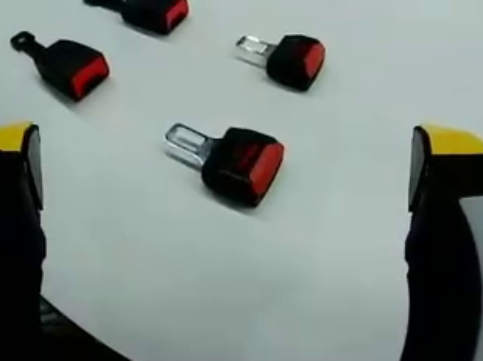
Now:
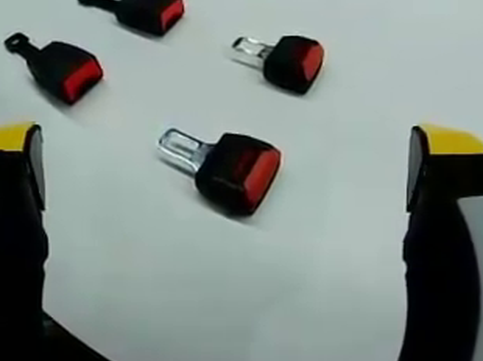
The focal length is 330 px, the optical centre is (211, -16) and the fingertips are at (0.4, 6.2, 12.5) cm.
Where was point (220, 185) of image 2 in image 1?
[226, 177]
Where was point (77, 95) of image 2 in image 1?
[83, 92]
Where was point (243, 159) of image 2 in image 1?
[248, 152]
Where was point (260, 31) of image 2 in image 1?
[263, 31]
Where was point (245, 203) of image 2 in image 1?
[250, 194]
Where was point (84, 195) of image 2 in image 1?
[89, 191]
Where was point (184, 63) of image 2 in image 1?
[189, 60]
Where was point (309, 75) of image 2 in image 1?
[310, 72]
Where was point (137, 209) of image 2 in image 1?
[144, 202]
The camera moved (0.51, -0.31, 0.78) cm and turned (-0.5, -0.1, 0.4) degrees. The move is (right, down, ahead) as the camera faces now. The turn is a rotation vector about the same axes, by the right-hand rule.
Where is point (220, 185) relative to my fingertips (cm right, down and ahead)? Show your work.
In image 1: (226, 177)
Lens distortion: too large to triangulate
Depth ≈ 18.5 cm
Right of the camera ≈ 0.6 cm
Down from the camera ≈ 13.0 cm
From the fingertips = (right, down, depth) − fingertips = (0.6, 13.0, 18.5) − (0.4, 6.2, 12.5) = (0.2, 6.8, 6.0) cm
Between the fingers? no
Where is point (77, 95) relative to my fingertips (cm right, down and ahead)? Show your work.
In image 1: (83, 92)
Lens distortion: too large to triangulate
Depth ≈ 27.5 cm
Right of the camera ≈ -12.4 cm
Down from the camera ≈ 10.3 cm
From the fingertips = (right, down, depth) − fingertips = (-12.4, 10.3, 27.5) − (0.4, 6.2, 12.5) = (-12.8, 4.1, 15.0) cm
Between the fingers? no
